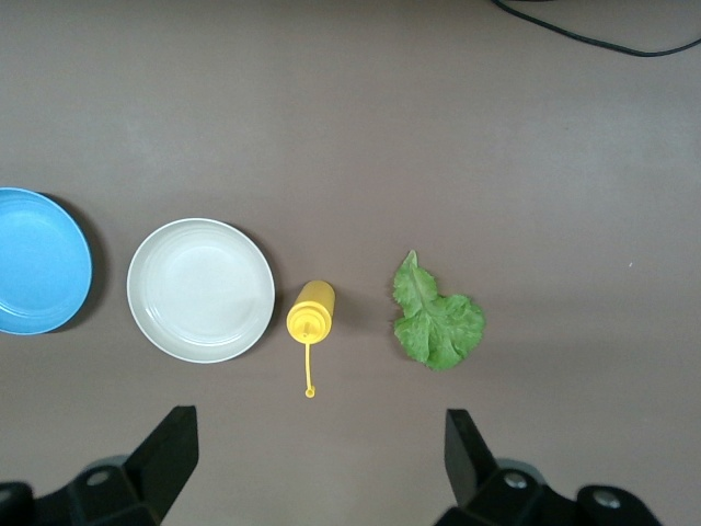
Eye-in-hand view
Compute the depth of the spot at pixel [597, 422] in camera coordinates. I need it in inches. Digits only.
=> 24.3
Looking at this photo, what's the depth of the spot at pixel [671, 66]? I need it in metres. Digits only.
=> 0.542
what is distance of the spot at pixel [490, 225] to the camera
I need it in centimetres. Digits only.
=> 57.5
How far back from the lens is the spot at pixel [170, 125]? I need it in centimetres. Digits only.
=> 55.6
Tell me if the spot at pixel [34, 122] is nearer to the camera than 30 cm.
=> no
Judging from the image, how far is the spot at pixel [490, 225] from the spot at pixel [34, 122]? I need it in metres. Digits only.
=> 0.623
